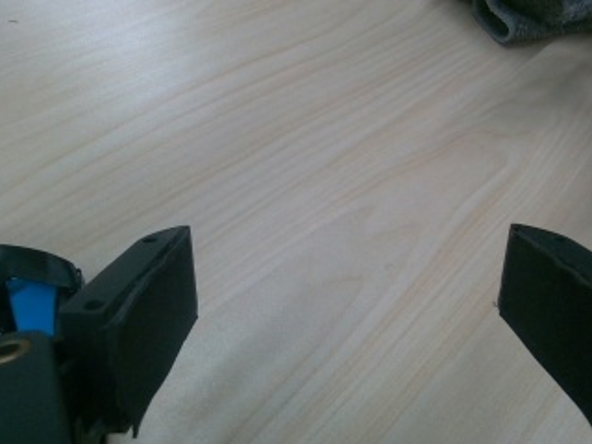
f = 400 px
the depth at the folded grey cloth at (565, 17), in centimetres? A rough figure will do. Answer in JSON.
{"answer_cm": 26}
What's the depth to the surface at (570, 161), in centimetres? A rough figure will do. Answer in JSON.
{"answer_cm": 22}
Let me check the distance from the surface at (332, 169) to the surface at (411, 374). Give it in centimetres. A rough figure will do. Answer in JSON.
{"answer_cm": 10}
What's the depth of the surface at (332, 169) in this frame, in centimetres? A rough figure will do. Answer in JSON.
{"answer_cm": 20}
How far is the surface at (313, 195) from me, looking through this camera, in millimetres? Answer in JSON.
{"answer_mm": 193}
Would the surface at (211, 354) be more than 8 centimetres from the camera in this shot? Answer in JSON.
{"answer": true}
